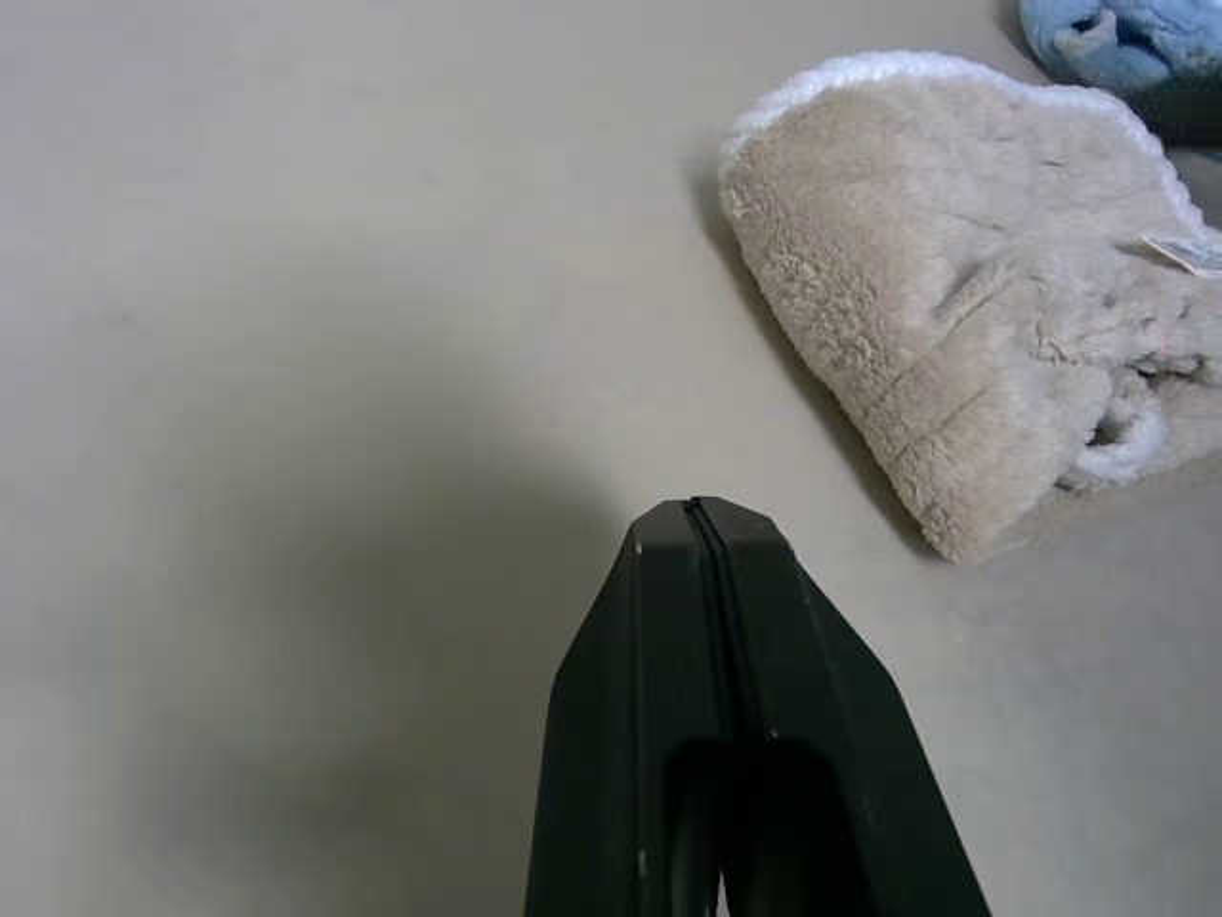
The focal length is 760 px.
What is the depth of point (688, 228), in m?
0.187
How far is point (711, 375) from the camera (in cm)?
16.6
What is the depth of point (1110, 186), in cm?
17.9
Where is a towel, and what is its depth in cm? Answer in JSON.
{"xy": [953, 287], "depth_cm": 14.5}
